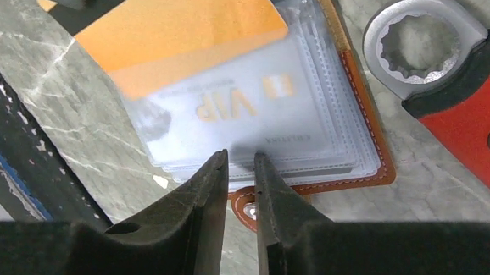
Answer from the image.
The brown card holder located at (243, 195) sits 6 inches from the camera.
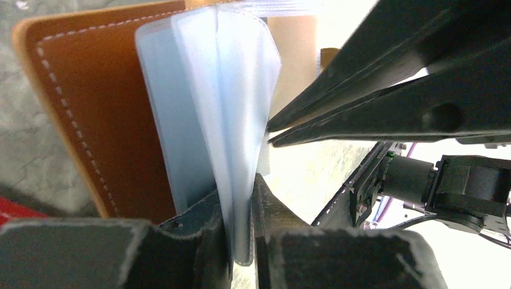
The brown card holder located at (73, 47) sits 3 inches from the camera.
